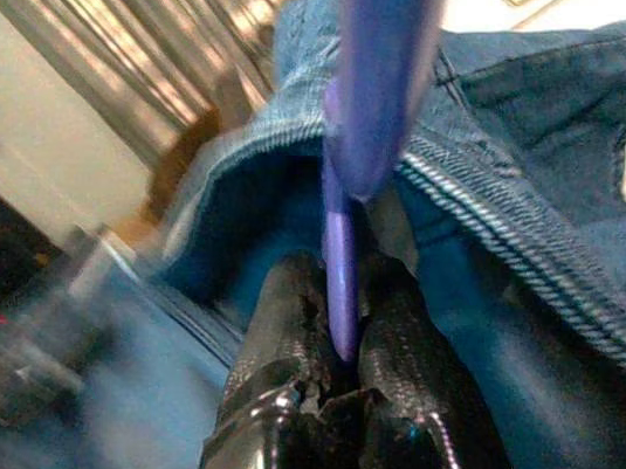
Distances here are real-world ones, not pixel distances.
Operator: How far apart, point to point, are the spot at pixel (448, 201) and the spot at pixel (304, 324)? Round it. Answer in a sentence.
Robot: Going straight from the spot at pixel (448, 201) to the spot at pixel (304, 324) covers 3 cm.
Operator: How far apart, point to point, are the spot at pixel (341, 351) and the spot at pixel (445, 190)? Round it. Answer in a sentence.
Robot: Going straight from the spot at pixel (341, 351) to the spot at pixel (445, 190) covers 3 cm.
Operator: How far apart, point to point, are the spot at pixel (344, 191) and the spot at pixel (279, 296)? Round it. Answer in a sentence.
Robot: Going straight from the spot at pixel (344, 191) to the spot at pixel (279, 296) covers 2 cm.
